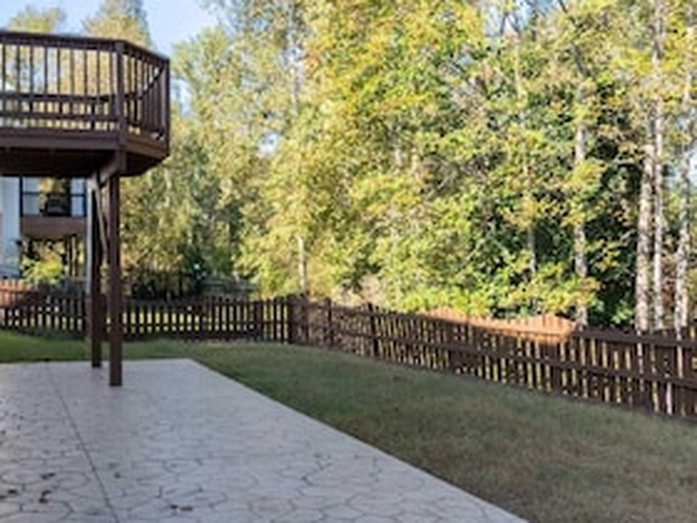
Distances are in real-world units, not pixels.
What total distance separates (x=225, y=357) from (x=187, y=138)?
13922 millimetres

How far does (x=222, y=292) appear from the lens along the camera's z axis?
24.5 meters

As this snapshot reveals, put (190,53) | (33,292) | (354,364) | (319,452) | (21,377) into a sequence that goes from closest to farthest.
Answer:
(319,452) → (21,377) → (354,364) → (33,292) → (190,53)

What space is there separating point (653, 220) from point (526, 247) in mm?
1719

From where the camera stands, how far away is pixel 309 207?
1532cm

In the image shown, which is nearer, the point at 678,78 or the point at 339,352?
the point at 678,78

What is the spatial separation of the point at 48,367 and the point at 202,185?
51.5 ft

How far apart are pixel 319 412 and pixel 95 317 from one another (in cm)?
447

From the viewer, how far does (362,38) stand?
13354mm

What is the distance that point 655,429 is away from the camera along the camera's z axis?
6900mm

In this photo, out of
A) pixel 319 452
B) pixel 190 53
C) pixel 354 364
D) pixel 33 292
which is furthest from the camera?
pixel 190 53

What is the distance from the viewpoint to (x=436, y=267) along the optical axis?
12.5m

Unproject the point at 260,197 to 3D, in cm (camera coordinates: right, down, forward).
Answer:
(-282, -196, 2366)

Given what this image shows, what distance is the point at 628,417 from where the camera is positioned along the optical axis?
743 cm

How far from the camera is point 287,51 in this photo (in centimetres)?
2186

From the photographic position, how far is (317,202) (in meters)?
15.2

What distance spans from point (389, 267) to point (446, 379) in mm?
3527

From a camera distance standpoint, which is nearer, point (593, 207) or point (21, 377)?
point (21, 377)

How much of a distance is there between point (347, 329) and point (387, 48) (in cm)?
462

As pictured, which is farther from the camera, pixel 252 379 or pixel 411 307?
pixel 411 307

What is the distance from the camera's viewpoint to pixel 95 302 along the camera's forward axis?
1080cm

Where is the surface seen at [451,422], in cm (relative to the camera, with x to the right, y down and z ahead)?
(88, 145, 714)

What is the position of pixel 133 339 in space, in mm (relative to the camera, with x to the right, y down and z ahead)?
(-4315, 1563, 14791)
